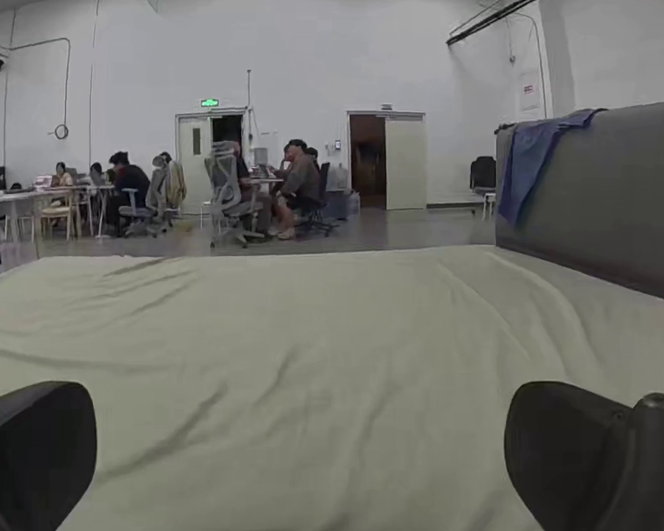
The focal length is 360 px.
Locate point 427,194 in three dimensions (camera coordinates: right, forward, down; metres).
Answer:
(2.088, 7.636, -1.502)

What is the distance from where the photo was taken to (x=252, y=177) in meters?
4.12

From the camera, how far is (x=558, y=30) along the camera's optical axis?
5856 millimetres

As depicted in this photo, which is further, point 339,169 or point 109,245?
point 339,169

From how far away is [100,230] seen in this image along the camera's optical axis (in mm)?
4383

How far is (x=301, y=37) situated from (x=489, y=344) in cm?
752.2

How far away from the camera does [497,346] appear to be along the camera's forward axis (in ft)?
2.10

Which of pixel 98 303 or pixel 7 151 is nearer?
pixel 98 303

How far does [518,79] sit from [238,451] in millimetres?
9261

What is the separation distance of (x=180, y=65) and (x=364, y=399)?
301.26 inches

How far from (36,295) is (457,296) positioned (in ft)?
3.82

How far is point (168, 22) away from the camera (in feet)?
19.07

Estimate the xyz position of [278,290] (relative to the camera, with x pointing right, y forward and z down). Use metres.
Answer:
(-0.147, 0.997, 0.072)

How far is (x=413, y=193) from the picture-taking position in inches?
298.85

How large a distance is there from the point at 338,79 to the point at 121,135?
15.385 ft

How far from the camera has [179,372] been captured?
55.6 cm

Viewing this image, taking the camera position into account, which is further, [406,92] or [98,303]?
[406,92]

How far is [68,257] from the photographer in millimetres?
1240

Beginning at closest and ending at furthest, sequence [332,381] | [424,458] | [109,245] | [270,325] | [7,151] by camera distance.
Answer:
1. [424,458]
2. [332,381]
3. [270,325]
4. [109,245]
5. [7,151]

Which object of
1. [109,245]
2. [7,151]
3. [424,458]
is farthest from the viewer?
[7,151]

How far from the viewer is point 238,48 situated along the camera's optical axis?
623.6cm

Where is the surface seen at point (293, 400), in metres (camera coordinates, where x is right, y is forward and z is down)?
(-0.052, 0.507, 0.197)

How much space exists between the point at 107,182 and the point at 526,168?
16.878 ft
